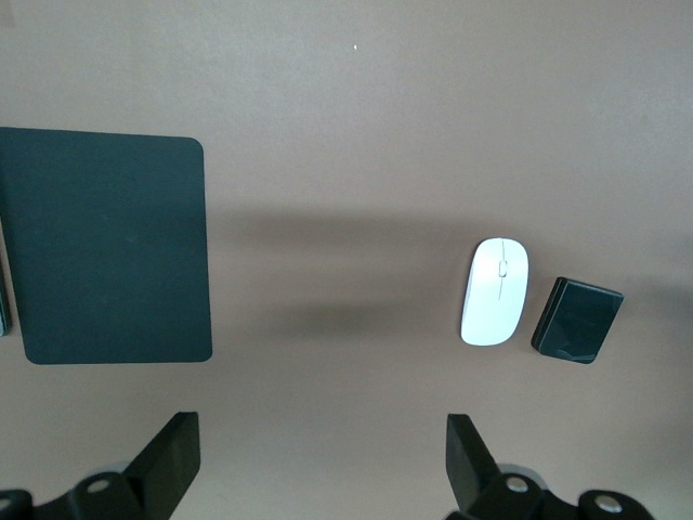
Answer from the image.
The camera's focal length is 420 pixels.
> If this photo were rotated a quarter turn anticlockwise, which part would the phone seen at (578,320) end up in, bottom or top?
top
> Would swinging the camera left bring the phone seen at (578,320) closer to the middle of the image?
no
